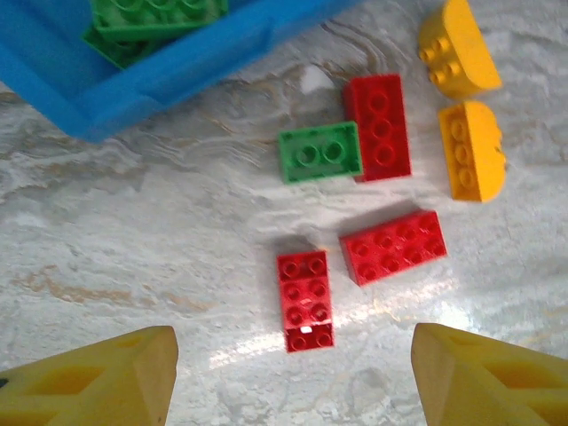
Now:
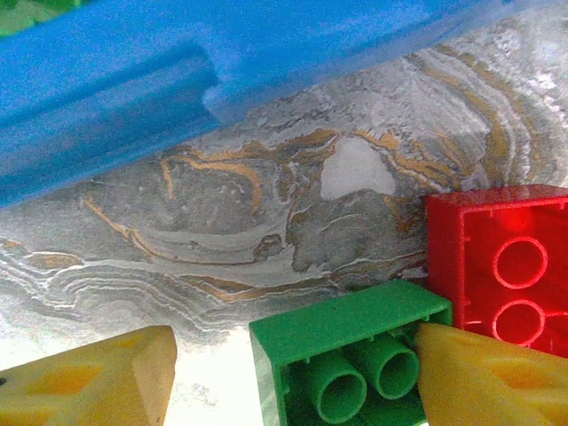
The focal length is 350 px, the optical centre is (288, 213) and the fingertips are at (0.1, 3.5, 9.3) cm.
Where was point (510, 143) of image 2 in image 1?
[377, 59]
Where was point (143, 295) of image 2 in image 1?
[229, 153]
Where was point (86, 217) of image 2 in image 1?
[199, 119]
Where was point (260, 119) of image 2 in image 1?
[270, 63]
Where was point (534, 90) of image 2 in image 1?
[380, 35]
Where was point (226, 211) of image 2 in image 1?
[262, 106]
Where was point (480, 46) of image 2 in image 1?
[354, 21]
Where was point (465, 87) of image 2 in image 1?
[352, 38]
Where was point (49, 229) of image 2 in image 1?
[181, 127]
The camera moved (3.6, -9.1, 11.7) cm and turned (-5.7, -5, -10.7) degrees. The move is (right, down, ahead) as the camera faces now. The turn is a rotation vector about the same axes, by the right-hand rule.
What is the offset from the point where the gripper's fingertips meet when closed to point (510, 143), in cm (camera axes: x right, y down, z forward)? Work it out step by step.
Same point in image 1: (377, 59)
Lens distortion: small
With the camera's turn undone = (377, 59) rotated by (5.7, 5, 10.7) degrees = (449, 34)
Disparity in y = 34 - 143 = -109 px
Pixels from centre = 34 - 213 = -179 px
Depth = (focal length × move down - pixels from centre × move ahead) / disparity = (350 × (-9.1) - (-179) × 11.7) / (-109) = (-3185 - (-2094.3)) / (-109) = -1090.7 / (-109) = 10.0 cm
Right of the camera ≈ 6.5 cm
Down from the camera ≈ -2.0 cm
Offset = (right, down, depth) - fingertips = (6.5, -2.0, 10.0) - (0.1, 3.5, 9.3) = (6.4, -5.5, 0.7) cm
Would the fingertips close on that exact spot? no
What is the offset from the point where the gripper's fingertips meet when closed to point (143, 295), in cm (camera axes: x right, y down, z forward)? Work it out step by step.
Same point in image 1: (229, 153)
Lens distortion: small
With the camera's turn undone = (229, 153) rotated by (5.7, 5, 10.7) degrees = (274, 110)
Disparity in y = 110 - 295 = -185 px
Pixels from centre = 110 - 213 = -103 px
Depth = (focal length × move down - pixels from centre × move ahead) / disparity = (350 × (-9.1) - (-103) × 11.7) / (-185) = (-3185 - (-1205.1)) / (-185) = -1979.9 / (-185) = 10.7 cm
Right of the camera = (x - centre x) × depth / focal length = (143 - 288) × 10.7 / 350 = -4.4 cm
Down from the camera = (y - centre y) × depth / focal length = (295 - 213) × 10.7 / 350 = 2.5 cm
Offset = (right, down, depth) - fingertips = (-4.4, 2.5, 10.7) - (0.1, 3.5, 9.3) = (-4.5, -1.0, 1.4) cm
Would the fingertips close on that exact spot? no
